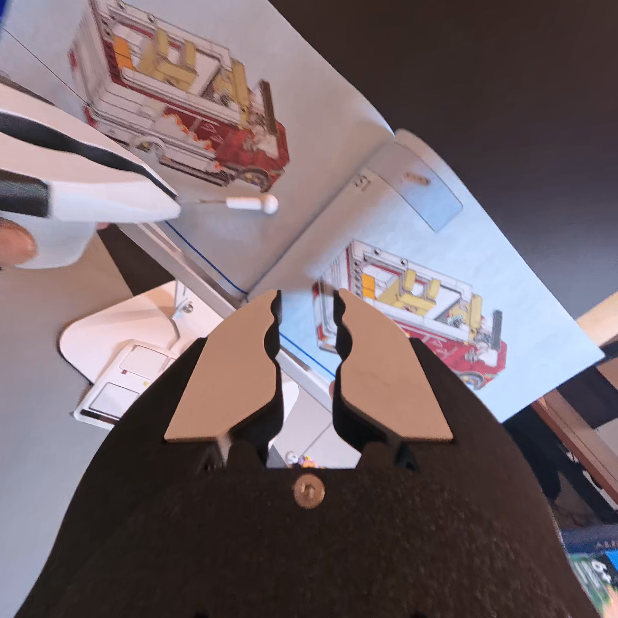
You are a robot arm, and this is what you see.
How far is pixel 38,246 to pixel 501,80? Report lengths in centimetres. 22.5 centimetres
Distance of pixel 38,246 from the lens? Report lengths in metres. 0.114 metres
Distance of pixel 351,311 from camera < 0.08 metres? No
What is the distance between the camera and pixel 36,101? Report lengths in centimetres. 11.3 centimetres
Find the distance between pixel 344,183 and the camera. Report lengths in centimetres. 14.0 centimetres
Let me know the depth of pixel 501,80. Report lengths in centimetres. 12.3 centimetres
